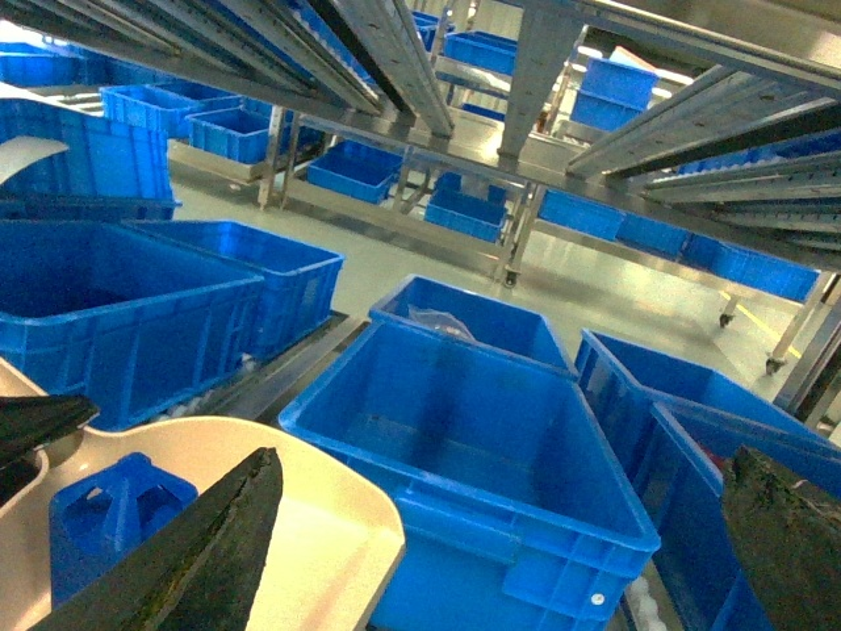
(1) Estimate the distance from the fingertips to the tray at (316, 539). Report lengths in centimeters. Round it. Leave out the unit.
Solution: 25
